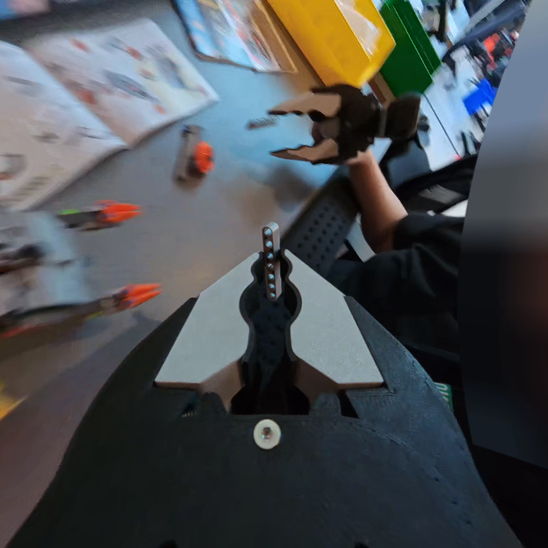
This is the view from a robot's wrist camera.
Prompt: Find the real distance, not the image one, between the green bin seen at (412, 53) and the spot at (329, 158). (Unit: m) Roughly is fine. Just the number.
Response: 0.68

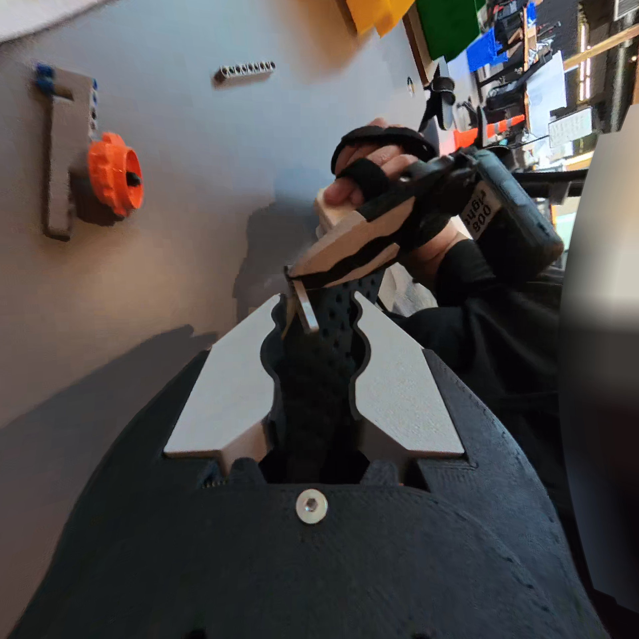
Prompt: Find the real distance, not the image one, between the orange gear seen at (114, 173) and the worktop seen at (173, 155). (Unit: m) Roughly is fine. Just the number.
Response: 0.07

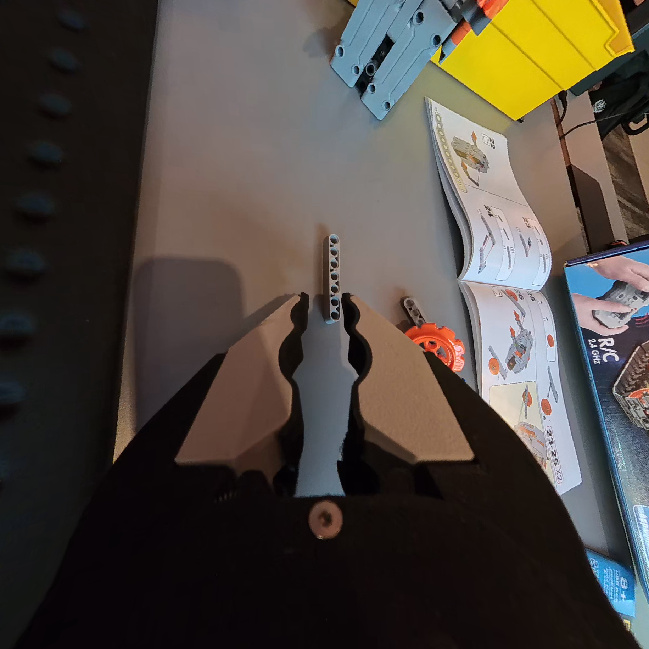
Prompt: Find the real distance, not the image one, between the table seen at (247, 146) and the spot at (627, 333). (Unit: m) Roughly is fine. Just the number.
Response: 0.35

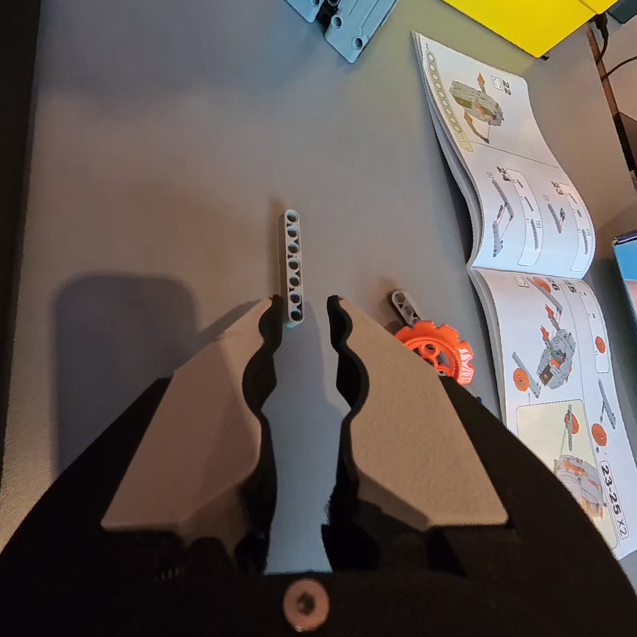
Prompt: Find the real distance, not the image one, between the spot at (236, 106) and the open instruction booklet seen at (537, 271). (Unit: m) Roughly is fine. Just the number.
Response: 0.22

